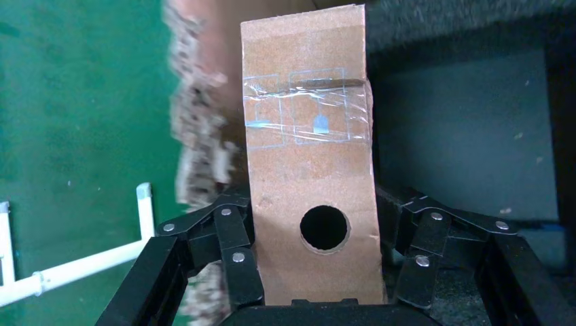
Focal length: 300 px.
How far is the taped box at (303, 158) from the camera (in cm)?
12.9
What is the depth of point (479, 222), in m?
0.11
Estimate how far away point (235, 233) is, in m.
0.11
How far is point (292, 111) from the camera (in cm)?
12.8
